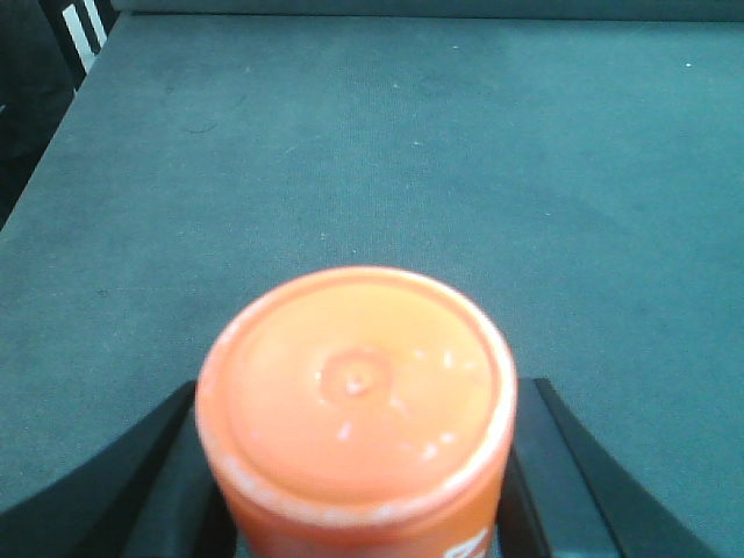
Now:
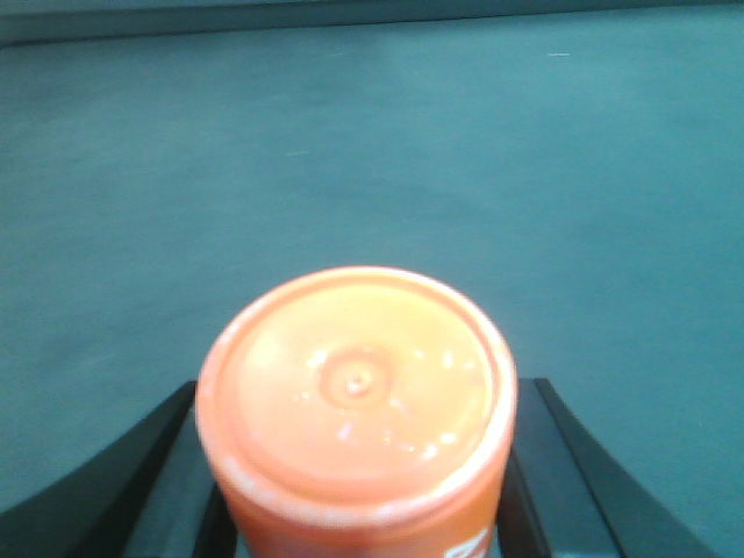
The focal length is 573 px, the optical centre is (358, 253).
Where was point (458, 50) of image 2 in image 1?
[584, 52]
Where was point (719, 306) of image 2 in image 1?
out of view
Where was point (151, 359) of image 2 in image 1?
hidden
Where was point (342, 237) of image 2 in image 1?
[461, 233]
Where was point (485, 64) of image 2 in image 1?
[612, 68]
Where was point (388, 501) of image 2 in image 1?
moved
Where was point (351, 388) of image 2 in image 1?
moved
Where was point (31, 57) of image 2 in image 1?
[156, 27]
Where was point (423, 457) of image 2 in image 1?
moved
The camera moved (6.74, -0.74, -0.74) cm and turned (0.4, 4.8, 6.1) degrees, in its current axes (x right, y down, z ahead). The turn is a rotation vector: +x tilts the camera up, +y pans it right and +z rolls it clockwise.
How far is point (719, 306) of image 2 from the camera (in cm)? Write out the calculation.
Same point in image 1: out of view, so can't triangulate
Depth by eye ~ 53.5 cm
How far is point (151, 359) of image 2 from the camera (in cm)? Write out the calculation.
Same point in image 1: hidden, so can't triangulate
Depth by eye ~ 48.8 cm
